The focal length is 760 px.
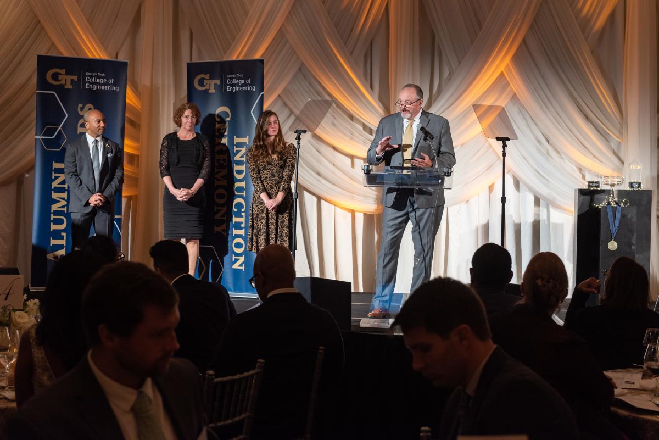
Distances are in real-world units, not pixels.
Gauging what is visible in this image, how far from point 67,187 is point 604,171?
5465 mm

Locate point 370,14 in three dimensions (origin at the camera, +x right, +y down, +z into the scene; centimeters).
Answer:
(45, -222, 817)

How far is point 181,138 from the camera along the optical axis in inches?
284

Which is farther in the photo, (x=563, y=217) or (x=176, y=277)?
(x=563, y=217)

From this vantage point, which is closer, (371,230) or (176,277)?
(176,277)

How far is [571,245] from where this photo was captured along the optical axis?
318 inches

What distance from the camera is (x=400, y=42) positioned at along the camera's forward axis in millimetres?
8000

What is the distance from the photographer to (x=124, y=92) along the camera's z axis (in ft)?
24.6

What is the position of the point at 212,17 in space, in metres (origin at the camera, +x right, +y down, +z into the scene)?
(-1.30, -2.24, 8.38)

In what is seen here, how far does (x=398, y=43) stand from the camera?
26.3 ft

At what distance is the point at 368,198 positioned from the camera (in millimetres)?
8133

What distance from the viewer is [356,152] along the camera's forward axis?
26.7 feet

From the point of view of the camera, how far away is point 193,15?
27.9ft

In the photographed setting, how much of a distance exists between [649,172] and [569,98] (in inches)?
43.6

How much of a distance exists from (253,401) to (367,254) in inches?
222

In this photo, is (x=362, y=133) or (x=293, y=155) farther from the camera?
(x=362, y=133)

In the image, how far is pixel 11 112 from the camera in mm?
8289

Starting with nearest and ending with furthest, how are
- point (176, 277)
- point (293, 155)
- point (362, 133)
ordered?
1. point (176, 277)
2. point (293, 155)
3. point (362, 133)

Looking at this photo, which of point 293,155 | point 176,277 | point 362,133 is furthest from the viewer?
point 362,133

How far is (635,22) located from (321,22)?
3.24 meters

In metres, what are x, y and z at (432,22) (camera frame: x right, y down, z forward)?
(1.11, -2.13, 8.16)

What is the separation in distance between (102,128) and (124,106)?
1.44 ft

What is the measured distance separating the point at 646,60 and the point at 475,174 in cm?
206
